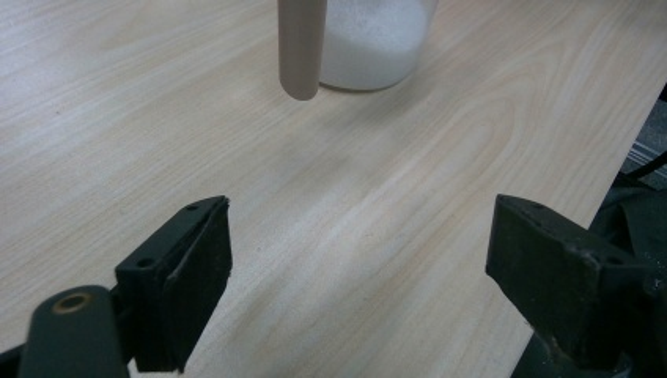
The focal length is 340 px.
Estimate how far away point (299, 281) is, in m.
0.125
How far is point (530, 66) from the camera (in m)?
0.207
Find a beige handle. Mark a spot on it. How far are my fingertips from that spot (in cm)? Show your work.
Where the fingertips would meet: at (362, 211), depth ≈ 11.4 cm
Beige handle: at (294, 60), depth ≈ 13.2 cm
Ahead = object depth - fingertip depth = 13.2 - 11.4 = 1.8 cm
Right of the fingertips ≈ -2.5 cm
Down from the fingertips ≈ -5.7 cm
Distance = √(ahead² + right² + down²) = √(1.8² + (-2.5)² + (-5.7)²) = 6.5 cm
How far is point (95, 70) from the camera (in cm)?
17.6
